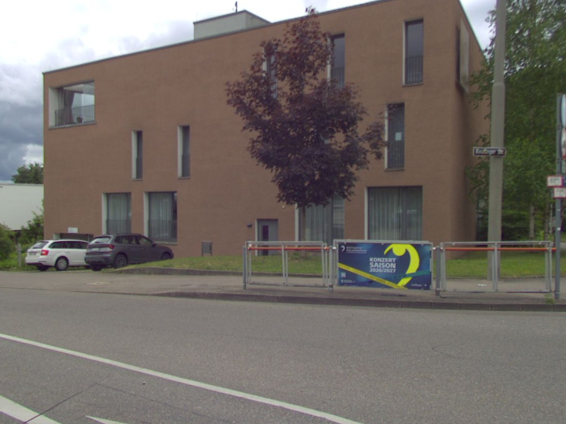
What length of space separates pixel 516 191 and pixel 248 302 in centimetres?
1232

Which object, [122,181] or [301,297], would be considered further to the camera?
[122,181]

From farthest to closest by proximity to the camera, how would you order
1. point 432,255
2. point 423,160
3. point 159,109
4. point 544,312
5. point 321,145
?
point 159,109 > point 423,160 > point 321,145 > point 432,255 > point 544,312

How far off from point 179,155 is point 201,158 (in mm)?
1482

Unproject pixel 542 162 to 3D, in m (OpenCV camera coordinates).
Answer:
(9.35, -1.73, 19.93)

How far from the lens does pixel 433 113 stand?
20244mm

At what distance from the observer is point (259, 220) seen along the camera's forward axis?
23601 millimetres

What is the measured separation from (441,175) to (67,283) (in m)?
14.1

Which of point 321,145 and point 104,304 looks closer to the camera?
point 104,304

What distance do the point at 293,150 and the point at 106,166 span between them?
1496 cm

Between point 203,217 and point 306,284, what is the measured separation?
12.9 meters

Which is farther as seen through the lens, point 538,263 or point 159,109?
point 159,109

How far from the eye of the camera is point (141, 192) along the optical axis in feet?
87.3

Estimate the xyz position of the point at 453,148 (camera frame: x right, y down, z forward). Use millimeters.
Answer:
(6342, -2307, 20299)

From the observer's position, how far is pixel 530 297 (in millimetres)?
10277

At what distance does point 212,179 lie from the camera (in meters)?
24.7

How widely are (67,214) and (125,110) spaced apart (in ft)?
23.6

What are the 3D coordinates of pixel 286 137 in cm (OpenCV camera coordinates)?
(7, -226, 1613)

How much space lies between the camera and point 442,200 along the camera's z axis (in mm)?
20107

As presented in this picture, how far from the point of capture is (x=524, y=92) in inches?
969

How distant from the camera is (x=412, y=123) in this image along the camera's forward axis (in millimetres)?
20567

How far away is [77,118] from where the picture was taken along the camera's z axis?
96.2ft

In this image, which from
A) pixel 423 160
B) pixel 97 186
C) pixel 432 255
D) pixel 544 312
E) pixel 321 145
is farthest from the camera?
pixel 97 186
